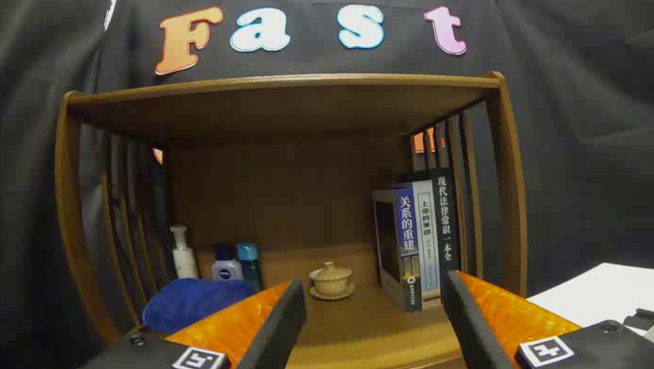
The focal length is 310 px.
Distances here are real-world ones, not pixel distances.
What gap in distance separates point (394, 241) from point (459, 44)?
4.620ft

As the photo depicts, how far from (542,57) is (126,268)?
1933mm

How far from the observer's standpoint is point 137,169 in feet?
1.71

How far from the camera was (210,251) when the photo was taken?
672 mm

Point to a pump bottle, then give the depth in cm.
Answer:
(184, 255), 60.7 cm

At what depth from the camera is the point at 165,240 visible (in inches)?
23.35

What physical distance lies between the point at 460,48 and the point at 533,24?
1.776ft

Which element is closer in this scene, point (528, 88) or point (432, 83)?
point (432, 83)

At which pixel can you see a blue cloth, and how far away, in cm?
[194,303], 46.9 cm

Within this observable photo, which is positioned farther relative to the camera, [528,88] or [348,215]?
[528,88]

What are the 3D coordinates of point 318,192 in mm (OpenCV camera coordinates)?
(-21, 21, 706)

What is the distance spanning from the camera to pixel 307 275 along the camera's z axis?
2.266 ft

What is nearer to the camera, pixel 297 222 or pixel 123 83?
pixel 297 222

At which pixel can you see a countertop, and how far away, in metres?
(367,338), 0.432 metres

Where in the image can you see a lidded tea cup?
(331, 280)

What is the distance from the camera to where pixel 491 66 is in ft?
4.51

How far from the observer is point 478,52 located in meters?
1.38

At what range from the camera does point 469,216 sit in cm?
47.0

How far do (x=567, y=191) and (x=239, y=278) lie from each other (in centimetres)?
142.4

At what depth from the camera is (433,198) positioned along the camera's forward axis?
510 mm

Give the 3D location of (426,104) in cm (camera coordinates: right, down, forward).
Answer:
(16.1, -14.9, 47.0)

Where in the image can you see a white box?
[621,296]
